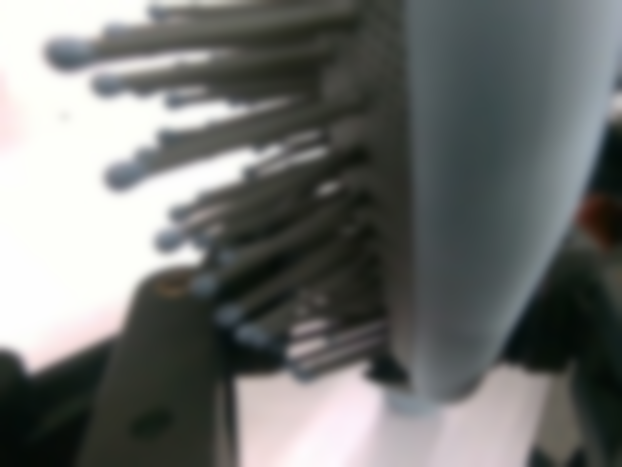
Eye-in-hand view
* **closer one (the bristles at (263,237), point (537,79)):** Point (537,79).
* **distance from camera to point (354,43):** 5.4 centimeters.
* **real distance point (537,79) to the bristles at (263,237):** 5.1 centimeters.
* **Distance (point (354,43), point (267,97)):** 1.8 centimeters.
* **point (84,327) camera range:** 19.5 centimeters.
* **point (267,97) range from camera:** 6.7 centimeters.
